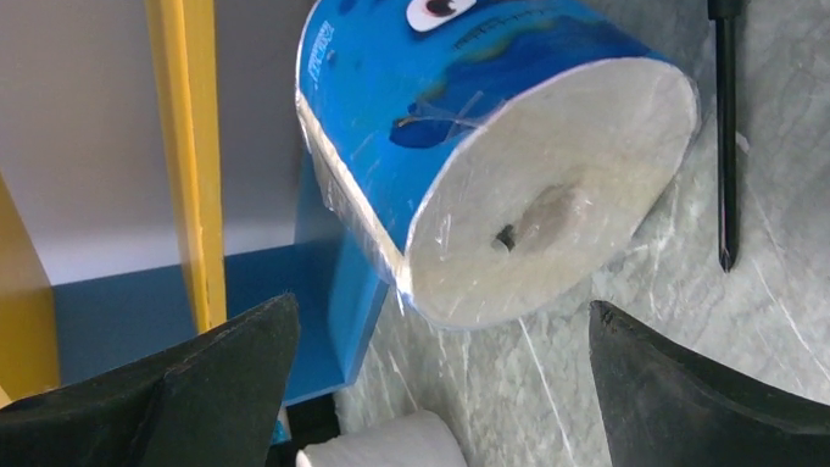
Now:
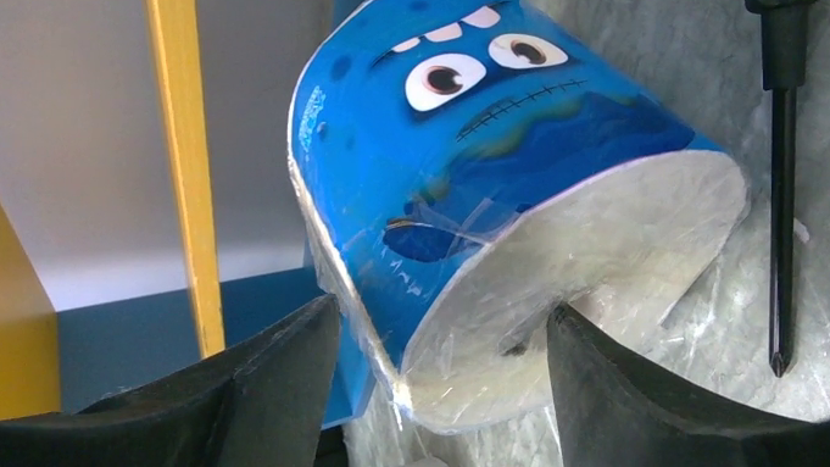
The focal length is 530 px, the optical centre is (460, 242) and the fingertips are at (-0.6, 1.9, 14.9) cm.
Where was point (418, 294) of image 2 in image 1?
[420, 174]
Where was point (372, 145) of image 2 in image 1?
[378, 62]
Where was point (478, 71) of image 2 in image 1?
out of view
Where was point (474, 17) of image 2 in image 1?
out of view
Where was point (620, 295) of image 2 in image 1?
[593, 202]
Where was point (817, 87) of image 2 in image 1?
[752, 16]
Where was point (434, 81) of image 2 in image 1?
[432, 7]
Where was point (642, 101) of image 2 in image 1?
[608, 25]
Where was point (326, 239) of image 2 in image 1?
[333, 158]
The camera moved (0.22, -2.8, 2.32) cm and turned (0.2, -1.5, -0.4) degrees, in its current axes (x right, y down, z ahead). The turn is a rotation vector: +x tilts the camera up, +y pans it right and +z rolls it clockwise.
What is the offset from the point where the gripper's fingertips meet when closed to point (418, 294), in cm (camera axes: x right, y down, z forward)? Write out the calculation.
Same point in image 1: (420, 174)
Lens distortion: small
With the camera's turn undone = (420, 174) rotated by (-0.2, 1.5, 0.4) degrees = (434, 176)
Parallax in y = 176 - 294 = -118 px
Pixels from centre = 176 - 242 = -66 px
Depth = (focal length × move down - pixels from centre × move ahead) / parallax = (530 × (-2.8) - (-66) × 2.32) / (-118) = (-1484 - (-153.12)) / (-118) = -1330.88 / (-118) = 11.3 cm
Right of the camera = (x - centre x) × depth / focal length = (418 - 460) × 11.3 / 530 = -0.9 cm
Down from the camera = (y - centre y) × depth / focal length = (294 - 242) × 11.3 / 530 = 1.1 cm
Offset = (right, down, depth) - fingertips = (-0.9, 1.1, 11.3) - (-0.6, 1.9, 14.9) = (-0.3, -0.8, -3.6) cm
Between the fingers? no
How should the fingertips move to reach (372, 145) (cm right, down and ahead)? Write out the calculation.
Same point in image 1: (378, 62)
Lens distortion: small
With the camera's turn undone = (378, 62) rotated by (-0.2, 1.5, 0.4) degrees = (393, 64)
Parallax in y = 64 - 145 = -81 px
Pixels from centre = 64 - 242 = -178 px
Depth = (focal length × move down - pixels from centre × move ahead) / parallax = (530 × (-2.8) - (-178) × 2.32) / (-81) = (-1484 - (-412.96)) / (-81) = -1071.04 / (-81) = 13.2 cm
Right of the camera = (x - centre x) × depth / focal length = (372 - 460) × 13.2 / 530 = -2.2 cm
Down from the camera = (y - centre y) × depth / focal length = (145 - 242) × 13.2 / 530 = -2.4 cm
Offset = (right, down, depth) - fingertips = (-2.2, -2.4, 13.2) - (-0.6, 1.9, 14.9) = (-1.6, -4.3, -1.7) cm
Between the fingers? no
